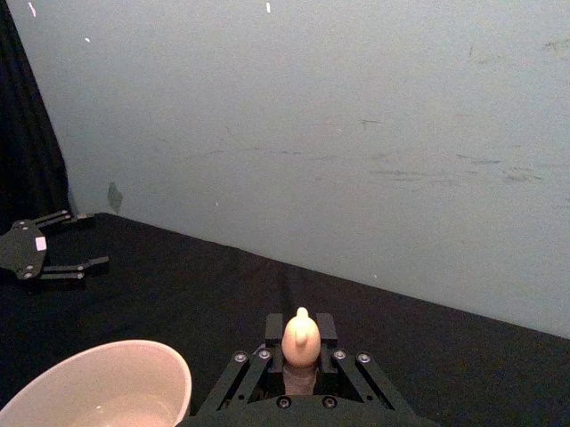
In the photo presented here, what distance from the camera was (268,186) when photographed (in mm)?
536

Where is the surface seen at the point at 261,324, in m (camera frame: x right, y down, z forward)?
(-0.026, 0.135, 0.427)

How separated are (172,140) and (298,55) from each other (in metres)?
0.299

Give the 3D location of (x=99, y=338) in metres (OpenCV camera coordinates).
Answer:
(-0.224, 0.153, 0.426)

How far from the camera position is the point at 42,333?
445 mm

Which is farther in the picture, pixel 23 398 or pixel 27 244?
pixel 27 244

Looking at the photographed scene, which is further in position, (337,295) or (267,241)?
(267,241)

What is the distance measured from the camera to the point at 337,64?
41.2 cm

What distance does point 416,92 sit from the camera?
37.3 centimetres

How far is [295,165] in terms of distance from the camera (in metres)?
0.495

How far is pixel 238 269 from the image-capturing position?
1.769 ft

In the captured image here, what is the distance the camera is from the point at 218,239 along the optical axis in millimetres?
644

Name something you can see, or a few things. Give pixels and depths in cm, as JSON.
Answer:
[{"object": "spoon", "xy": [299, 337], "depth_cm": 13.5}]

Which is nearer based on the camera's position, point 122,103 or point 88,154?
point 122,103

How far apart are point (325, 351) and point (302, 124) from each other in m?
0.370

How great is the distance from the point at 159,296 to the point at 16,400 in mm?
246

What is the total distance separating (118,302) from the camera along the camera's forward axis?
0.491m

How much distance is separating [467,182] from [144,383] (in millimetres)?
371
